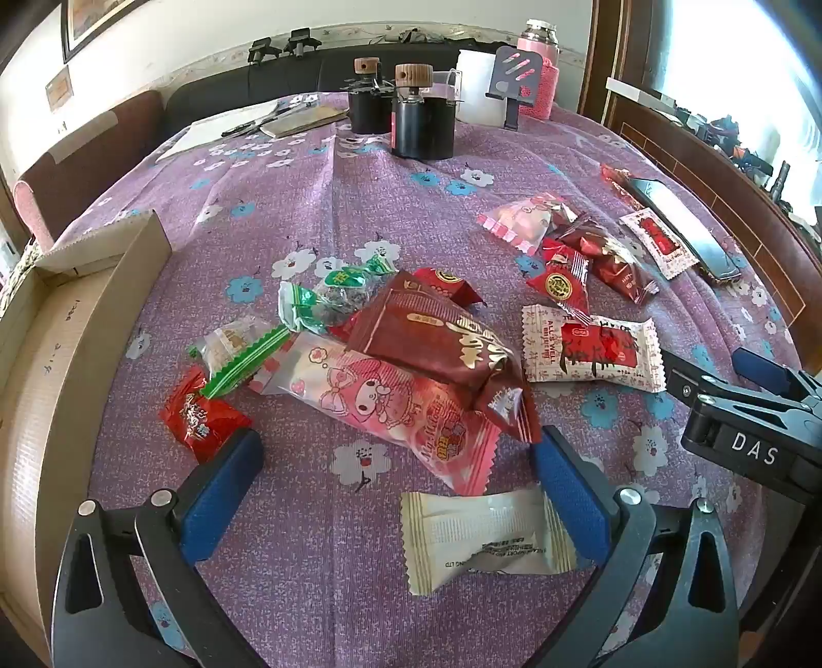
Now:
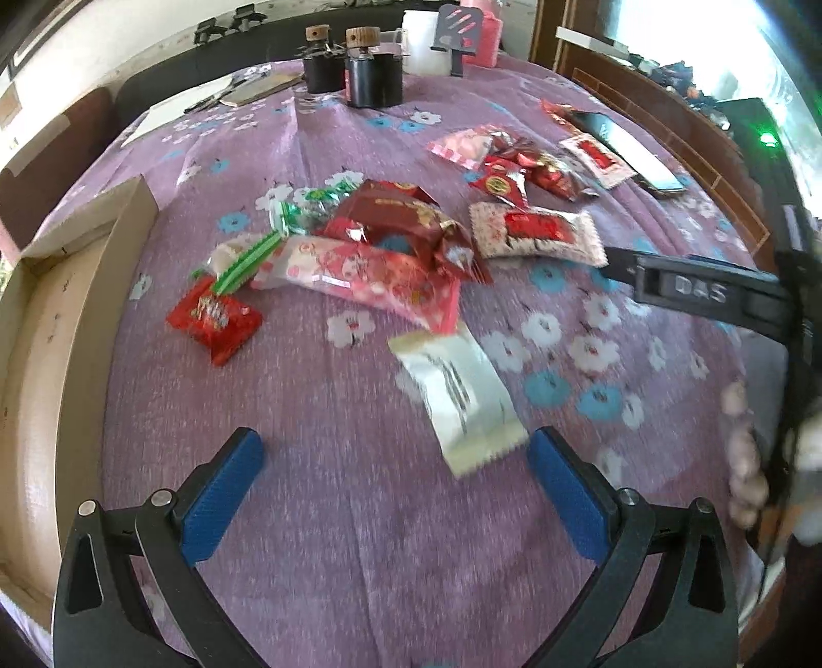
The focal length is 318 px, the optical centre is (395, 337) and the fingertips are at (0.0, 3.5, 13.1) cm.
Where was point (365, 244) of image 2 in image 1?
[390, 364]
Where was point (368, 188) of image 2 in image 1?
[400, 289]
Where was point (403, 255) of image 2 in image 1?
[435, 383]
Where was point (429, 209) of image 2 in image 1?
[475, 332]
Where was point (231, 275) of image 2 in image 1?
[224, 377]
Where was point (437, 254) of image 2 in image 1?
[478, 400]
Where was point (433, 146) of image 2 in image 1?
[485, 219]
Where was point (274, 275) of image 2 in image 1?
[276, 382]
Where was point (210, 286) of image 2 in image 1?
[202, 383]
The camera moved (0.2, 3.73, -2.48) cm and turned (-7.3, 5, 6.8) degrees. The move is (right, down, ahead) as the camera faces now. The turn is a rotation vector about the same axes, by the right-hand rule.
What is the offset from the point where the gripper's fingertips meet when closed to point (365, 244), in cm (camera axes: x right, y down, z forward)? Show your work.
In image 1: (390, 364)
Lens distortion: small
Corrected for the turn = (390, 364) rotated by (7.3, -5, -6.8) degrees = (363, 326)
Parallax in y = 326 - 244 = 82 px
Pixels from centre = 326 - 337 = -11 px
Depth = (focal length * move down - pixels from centre * move ahead) / parallax = (318 * 3.73 - (-11) * (-2.48)) / 82 = (1186.14 - 27.28) / 82 = 1158.86 / 82 = 14.1 cm
Right of the camera = (x - centre x) * depth / focal length = (365 - 395) * 14.1 / 318 = -1.3 cm
Down from the camera = (y - centre y) * depth / focal length = (244 - 337) * 14.1 / 318 = -4.1 cm
Offset = (right, down, depth) - fingertips = (-1.3, -4.1, 14.1) - (0.0, 3.5, 13.1) = (-1.3, -7.6, 1.0) cm
Would closing now pinch that exact spot? no
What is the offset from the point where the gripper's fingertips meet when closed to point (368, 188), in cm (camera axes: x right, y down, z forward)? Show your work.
In image 1: (400, 289)
Lens distortion: too large to triangulate
Depth by eye ~ 13.2 cm
Right of the camera ~ -1.3 cm
Down from the camera ~ -6.7 cm
Offset = (right, down, depth) - fingertips = (-1.3, -6.7, 13.2) - (0.0, 3.5, 13.1) = (-1.3, -10.2, 0.1) cm
Would closing now pinch that exact spot? no
